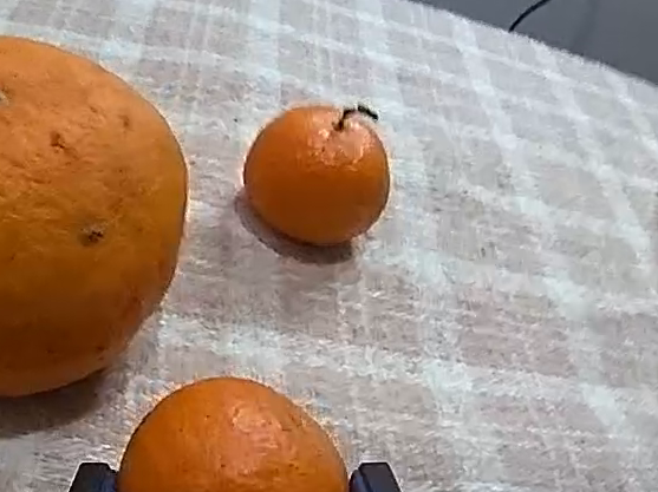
(1) Planning a pinch grasp on the stemmed mandarin near (316, 172): how wide is it? (in centimeters) Roughly is fine. Number only.
Solution: 4
(2) Check which of the stemmed mandarin near (316, 172) and the small mandarin near (233, 489) is farther from the camera.
Solution: stemmed mandarin
